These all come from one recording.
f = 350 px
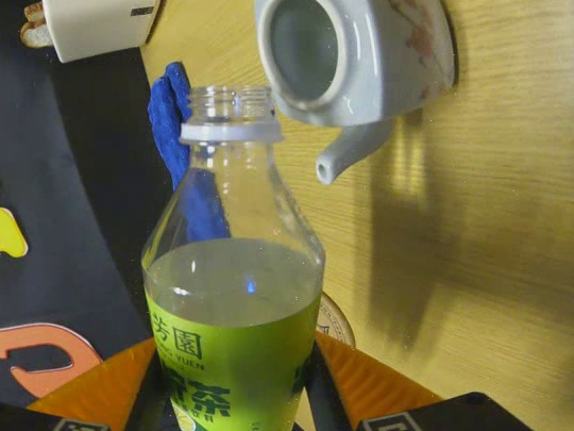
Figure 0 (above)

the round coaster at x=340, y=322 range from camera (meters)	0.279
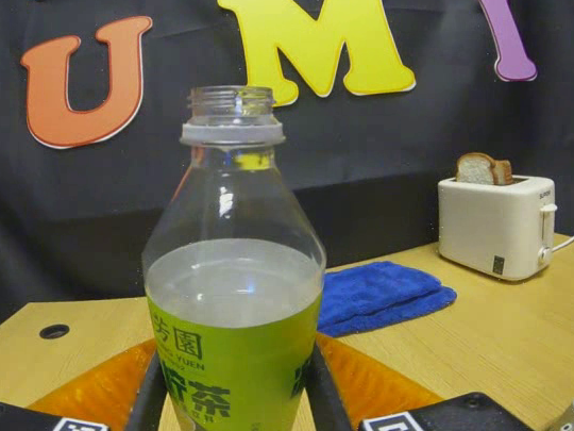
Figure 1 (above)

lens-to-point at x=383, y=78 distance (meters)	0.572
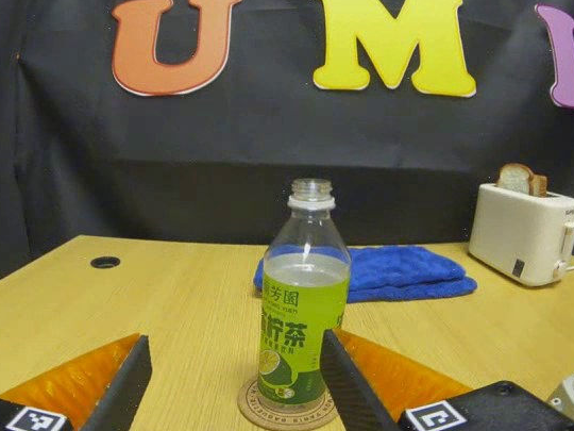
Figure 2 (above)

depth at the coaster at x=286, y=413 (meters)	0.222
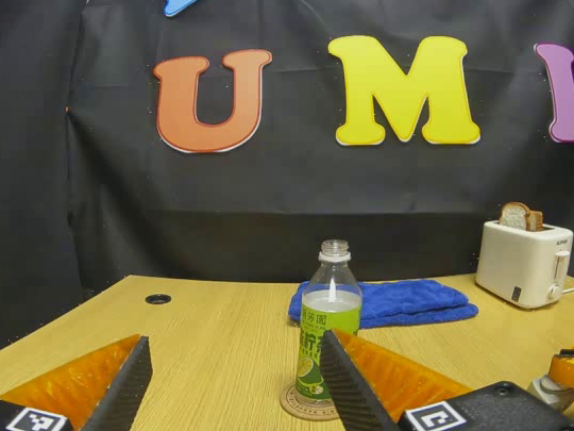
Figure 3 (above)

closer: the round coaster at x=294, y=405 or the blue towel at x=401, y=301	round coaster
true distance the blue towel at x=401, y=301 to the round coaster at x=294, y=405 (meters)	0.311
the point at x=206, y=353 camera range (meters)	0.417
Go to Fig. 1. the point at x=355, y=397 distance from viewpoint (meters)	0.087
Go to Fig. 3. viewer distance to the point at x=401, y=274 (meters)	0.740
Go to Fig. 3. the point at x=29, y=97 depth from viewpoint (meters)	0.624
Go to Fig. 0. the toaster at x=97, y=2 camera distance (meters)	0.264
